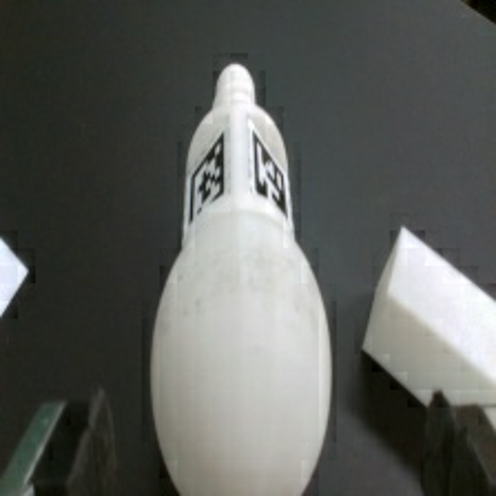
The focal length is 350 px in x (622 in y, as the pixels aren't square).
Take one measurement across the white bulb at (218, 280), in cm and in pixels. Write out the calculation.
True size ~ 4.7 cm
Opposite edges: (167, 280), (315, 280)
Size in pixels = 315 - 167 = 148 px
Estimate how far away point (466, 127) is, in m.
0.209
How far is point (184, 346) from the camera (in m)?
0.098
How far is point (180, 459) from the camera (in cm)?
10.0
